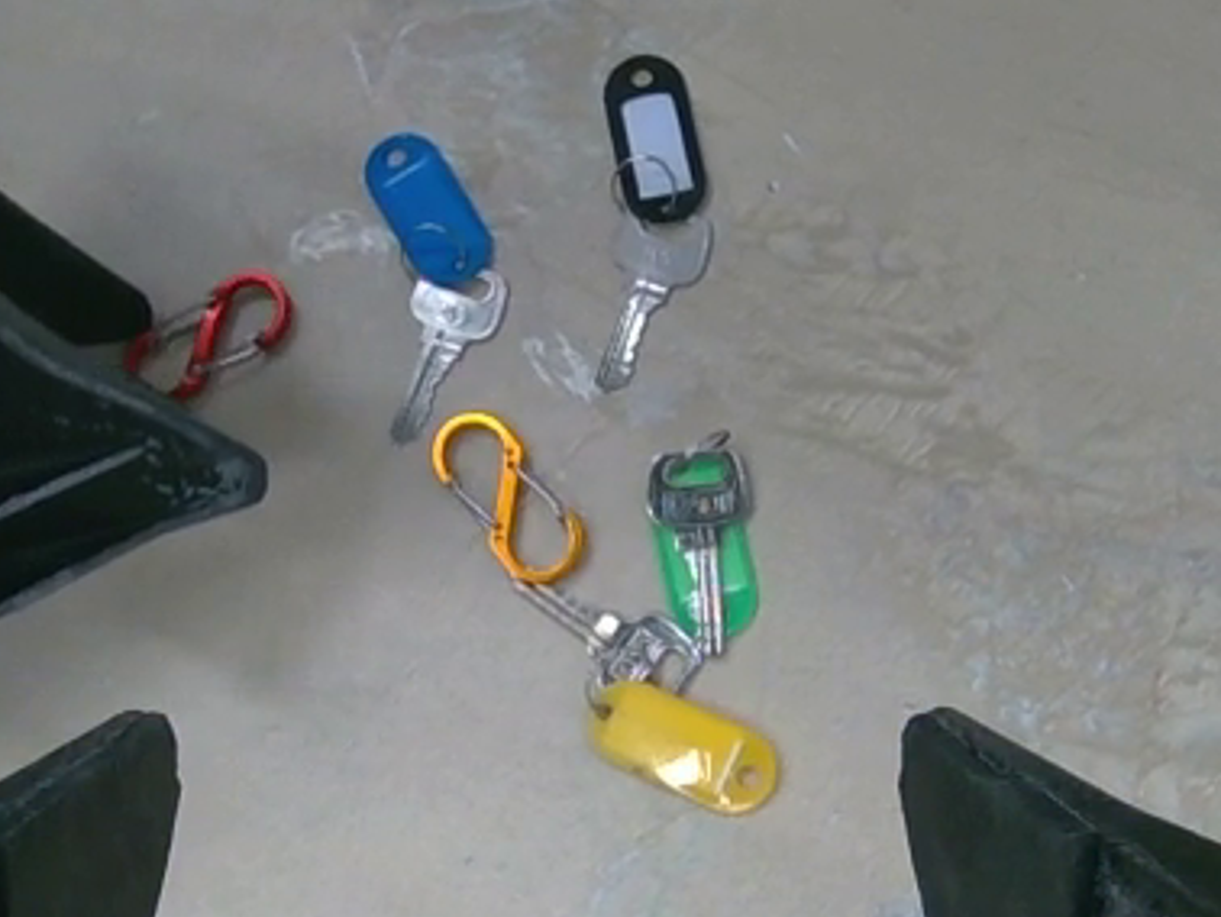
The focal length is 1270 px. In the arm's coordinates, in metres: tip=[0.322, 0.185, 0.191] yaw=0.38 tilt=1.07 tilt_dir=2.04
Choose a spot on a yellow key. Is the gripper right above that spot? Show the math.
Yellow key: pixel (663, 737)
Going straight down, the gripper lands at: (659, 777)
Offset right in the picture ≈ 0.001 m
Offset up in the picture ≈ 0.009 m
Picture right, in the arm's axes = (cos(yaw), sin(yaw)) = (cos(0.38), sin(0.38)) = (0.929, 0.371)
Picture up, in the arm's axes = (-sin(yaw), cos(yaw)) = (-0.371, 0.929)
Move = offset right * picture right + offset up * picture up = 0.001 * (0.929, 0.371) + 0.009 * (-0.371, 0.929) = (-0.002, 0.009) m
Goal = tip + move = (0.322, 0.185) + (-0.002, 0.009) = (0.320, 0.194) m
Distance to move = sqrt((-0.002)^2 + 0.009^2) = 0.009 m
Lined up (within 0.02 m)? 0.009 < 0.02, so yes
